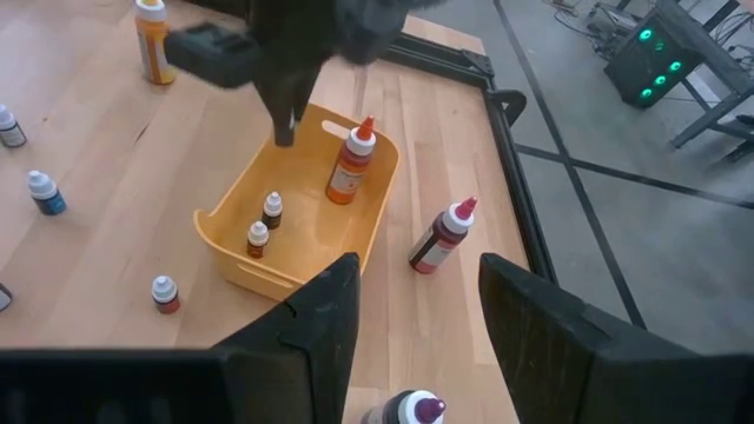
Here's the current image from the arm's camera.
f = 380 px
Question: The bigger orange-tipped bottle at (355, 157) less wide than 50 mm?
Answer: Yes

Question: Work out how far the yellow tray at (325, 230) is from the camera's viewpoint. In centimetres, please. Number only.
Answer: 42.0

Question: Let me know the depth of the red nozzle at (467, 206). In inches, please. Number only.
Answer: 14.2

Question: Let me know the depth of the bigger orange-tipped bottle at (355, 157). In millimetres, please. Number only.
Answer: 391

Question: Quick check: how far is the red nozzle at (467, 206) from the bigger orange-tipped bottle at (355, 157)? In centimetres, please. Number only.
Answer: 12.2

